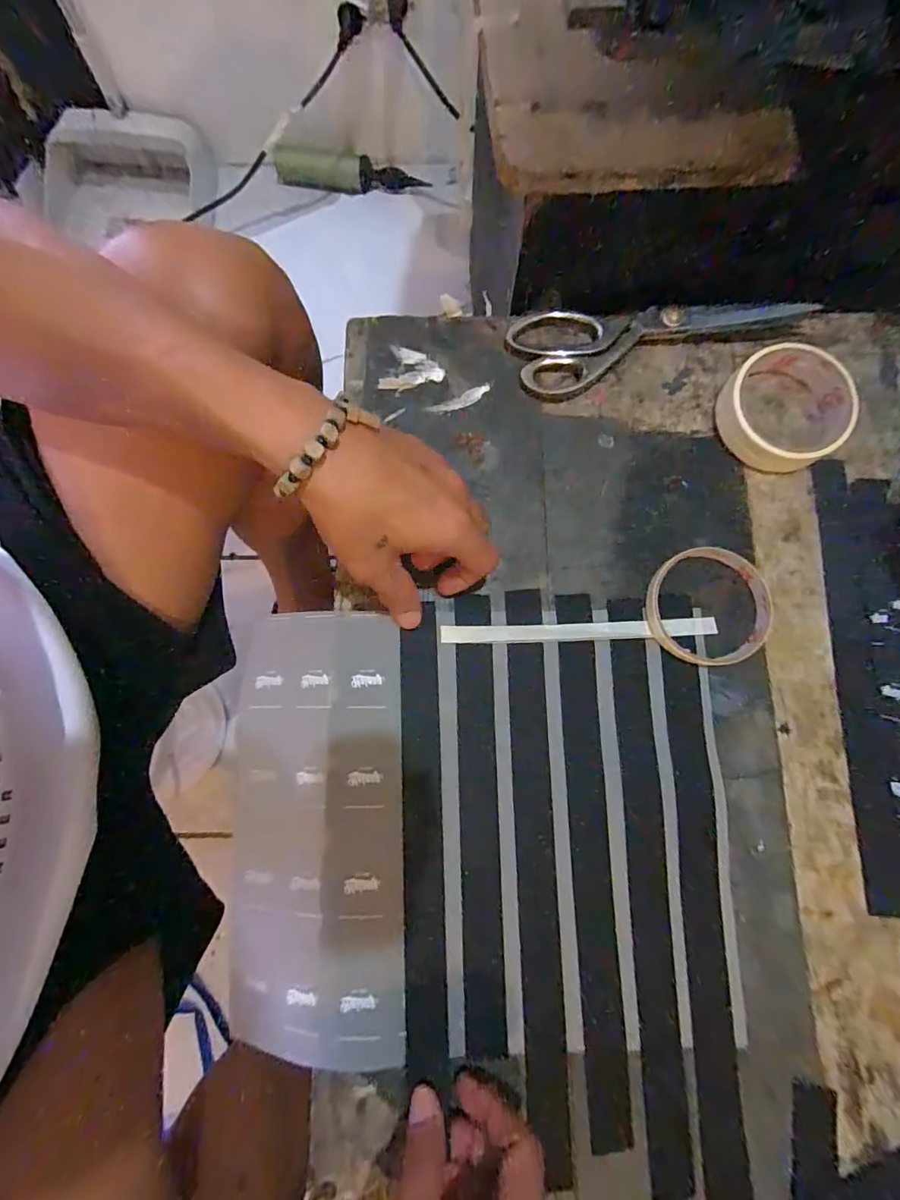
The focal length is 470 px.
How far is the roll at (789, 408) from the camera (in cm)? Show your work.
Opposite edges: (714, 407), (859, 407)
True size ≈ 10.7 cm
Apparent size = 859 - 714 = 145 px
Distance from the camera = focal length * true size / apparent size = 470 * 10.7 / 145 = 34.7 cm
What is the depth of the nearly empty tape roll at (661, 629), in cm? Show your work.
Opposite edges: (643, 609), (772, 609)
True size ≈ 9.1 cm
Apparent size = 772 - 643 = 129 px
Distance from the camera = focal length * true size / apparent size = 470 * 9.1 / 129 = 33.2 cm
